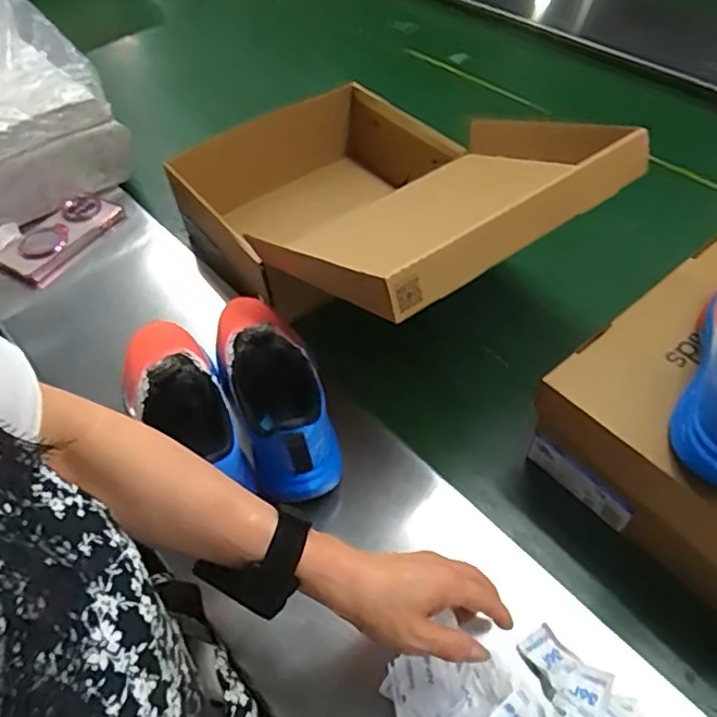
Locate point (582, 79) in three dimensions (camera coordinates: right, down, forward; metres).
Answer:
(0.408, -0.507, 1.136)

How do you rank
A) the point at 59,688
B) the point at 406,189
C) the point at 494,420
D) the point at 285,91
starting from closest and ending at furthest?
the point at 59,688, the point at 494,420, the point at 406,189, the point at 285,91

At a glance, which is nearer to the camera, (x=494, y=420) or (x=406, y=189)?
(x=494, y=420)

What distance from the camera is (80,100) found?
81.7 centimetres

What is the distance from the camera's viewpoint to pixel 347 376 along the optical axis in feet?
2.276

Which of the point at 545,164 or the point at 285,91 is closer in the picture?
the point at 545,164

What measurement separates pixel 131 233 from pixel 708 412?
0.734m

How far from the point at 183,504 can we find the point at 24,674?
18.3 centimetres

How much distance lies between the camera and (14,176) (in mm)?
813

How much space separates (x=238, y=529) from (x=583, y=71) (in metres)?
1.083

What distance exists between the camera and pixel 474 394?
0.666m

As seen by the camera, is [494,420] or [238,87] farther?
[238,87]

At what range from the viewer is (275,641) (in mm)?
511

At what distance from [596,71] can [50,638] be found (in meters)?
1.207

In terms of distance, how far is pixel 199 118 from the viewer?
146.2 cm

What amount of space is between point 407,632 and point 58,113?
2.475 ft

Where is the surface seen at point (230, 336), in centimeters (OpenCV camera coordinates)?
(-12.4, -2.2, 60.8)

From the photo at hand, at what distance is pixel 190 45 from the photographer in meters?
1.512

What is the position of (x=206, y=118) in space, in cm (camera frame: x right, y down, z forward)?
(-35.4, -55.9, 145.9)

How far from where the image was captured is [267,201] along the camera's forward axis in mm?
861

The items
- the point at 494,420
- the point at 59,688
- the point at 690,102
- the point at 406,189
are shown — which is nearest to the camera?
the point at 59,688

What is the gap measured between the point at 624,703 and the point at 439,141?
62.4 cm

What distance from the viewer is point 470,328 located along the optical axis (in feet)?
2.274
